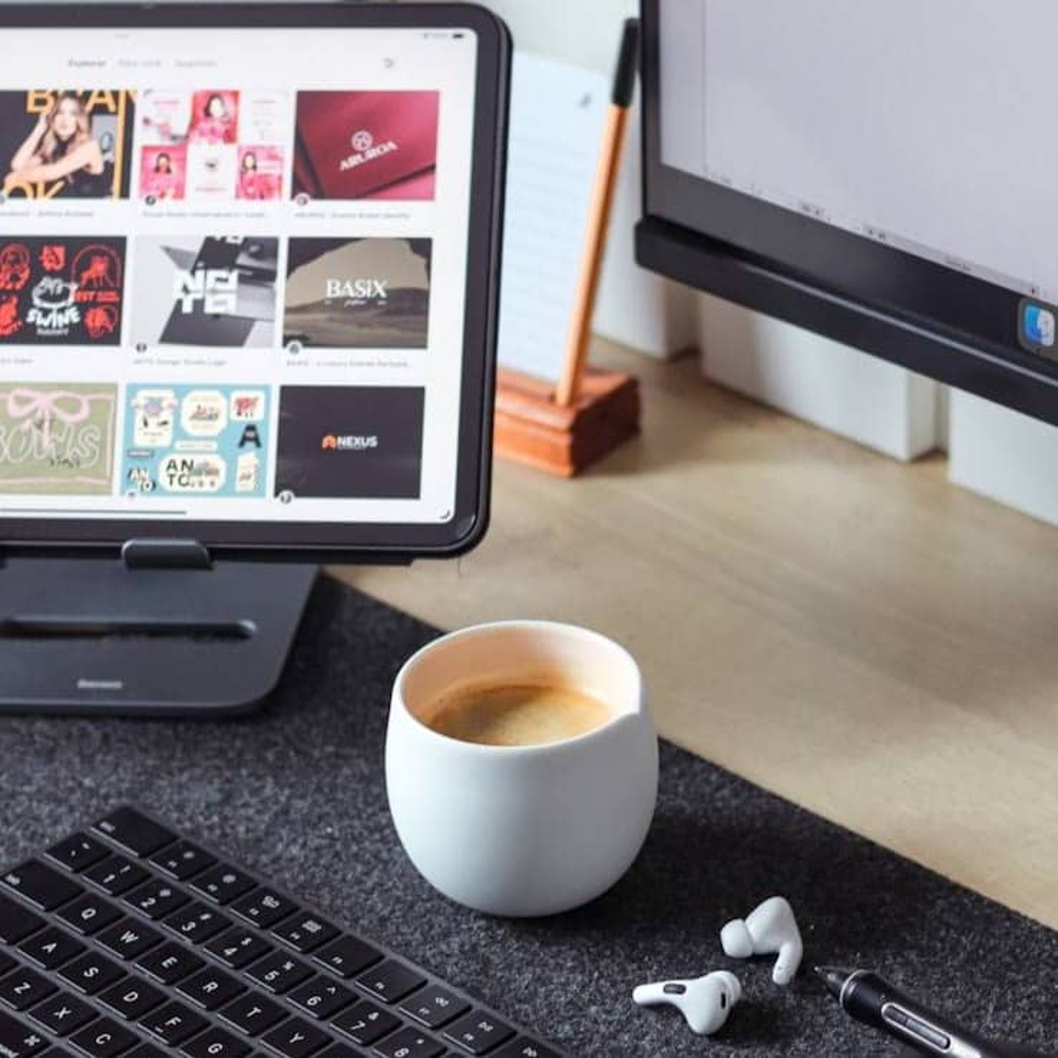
The real-world length of the cup rim near (528, 627) comes to approximately 7.7cm.
From the cup rim near (528, 627) to the keyboard key near (135, 832) it is 13.8cm.
The distance between the lens and the wooden pen holder near (564, 425) is 116.5cm.
